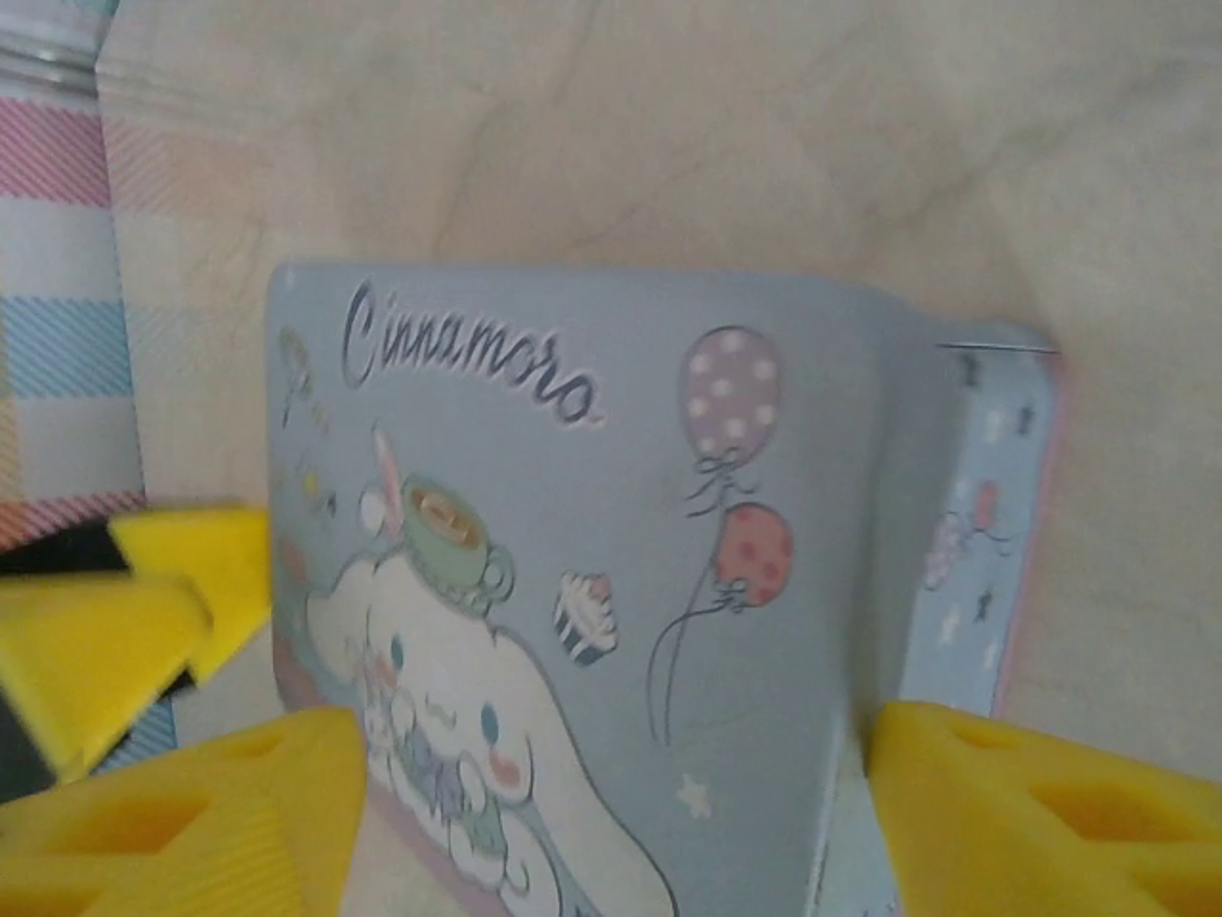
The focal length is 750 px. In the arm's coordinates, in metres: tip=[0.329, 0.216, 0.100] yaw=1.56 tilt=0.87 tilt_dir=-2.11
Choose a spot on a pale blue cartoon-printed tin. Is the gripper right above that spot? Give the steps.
Pale blue cartoon-printed tin: at (621, 530)
Going straight down, the gripper lands at: (692, 710)
Error right in the image ≈ -0.012 m
Error up in the image ≈ 0.025 m
Image right, in the arm's axes = (cos(yaw), sin(yaw)) = (cos(1.56), sin(1.56)) = (0.011, 1.000)
Image up, in the arm's axes = (-sin(yaw), cos(yaw)) = (-1.000, 0.011)
Move = error right · image right + error up · image up = -0.012 · (0.011, 1.000) + 0.025 · (-1.000, 0.011) = (-0.025, -0.012) m
New position = tip + move = (0.329, 0.216) + (-0.025, -0.012) = (0.304, 0.204) m
Length of the move = √((-0.025)² + (-0.012)²) = 0.028 m
Lined up (within 0.02 m)? 0.028 ≥ 0.02, so no
